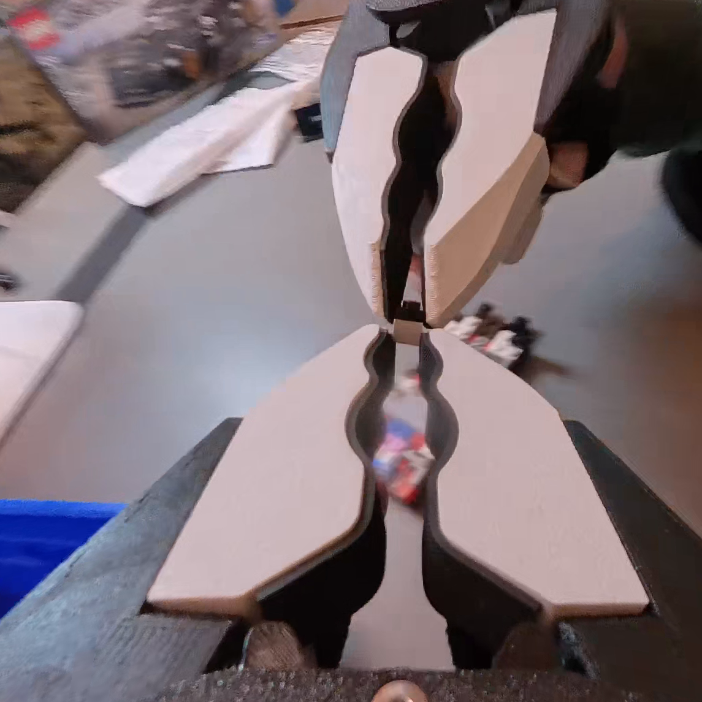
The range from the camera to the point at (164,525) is 7.5 centimetres.
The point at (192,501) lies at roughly 7.9 centimetres from the camera.
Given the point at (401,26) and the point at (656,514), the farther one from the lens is the point at (401,26).
